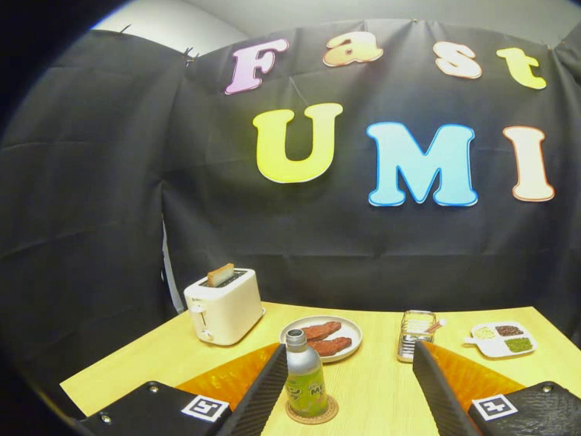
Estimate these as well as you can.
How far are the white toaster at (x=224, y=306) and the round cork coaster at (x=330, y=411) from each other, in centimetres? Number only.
35.4
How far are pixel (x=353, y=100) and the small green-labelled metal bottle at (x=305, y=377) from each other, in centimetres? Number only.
86.8
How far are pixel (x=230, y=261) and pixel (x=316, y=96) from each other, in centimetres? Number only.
77.4
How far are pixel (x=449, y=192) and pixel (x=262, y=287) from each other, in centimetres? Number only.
74.3
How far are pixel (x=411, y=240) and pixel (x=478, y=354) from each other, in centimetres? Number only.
42.4
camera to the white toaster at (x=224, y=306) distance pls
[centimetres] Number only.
55.4
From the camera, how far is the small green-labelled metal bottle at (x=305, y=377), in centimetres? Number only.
26.5
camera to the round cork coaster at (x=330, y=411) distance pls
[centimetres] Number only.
29.5
